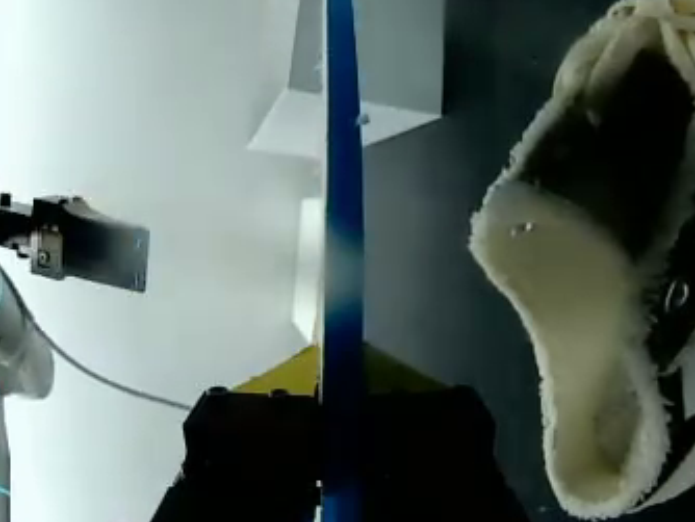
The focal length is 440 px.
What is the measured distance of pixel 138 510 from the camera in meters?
1.502

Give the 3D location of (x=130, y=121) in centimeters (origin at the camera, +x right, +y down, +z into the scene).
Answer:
(-76.6, -46.5, 134.9)

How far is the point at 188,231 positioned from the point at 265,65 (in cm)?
93.6

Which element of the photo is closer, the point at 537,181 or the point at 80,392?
the point at 537,181

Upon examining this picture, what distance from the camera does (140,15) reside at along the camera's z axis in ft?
4.234

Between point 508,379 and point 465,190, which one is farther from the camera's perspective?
point 465,190

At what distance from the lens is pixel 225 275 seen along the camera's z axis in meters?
1.533

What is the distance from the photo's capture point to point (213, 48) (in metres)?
1.394

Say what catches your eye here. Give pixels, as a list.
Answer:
- insole (338, 219)

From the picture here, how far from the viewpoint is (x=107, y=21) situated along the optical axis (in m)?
1.257

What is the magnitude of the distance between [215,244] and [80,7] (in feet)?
3.459

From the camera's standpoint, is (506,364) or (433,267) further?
(433,267)

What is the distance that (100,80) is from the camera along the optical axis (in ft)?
4.239

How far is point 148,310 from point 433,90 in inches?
54.73

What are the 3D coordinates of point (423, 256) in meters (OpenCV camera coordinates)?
(0.070, -0.003, 0.401)

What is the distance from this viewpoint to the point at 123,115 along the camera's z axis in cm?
134.0

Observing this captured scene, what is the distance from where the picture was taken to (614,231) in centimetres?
9.0

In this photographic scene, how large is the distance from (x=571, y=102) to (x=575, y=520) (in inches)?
8.84
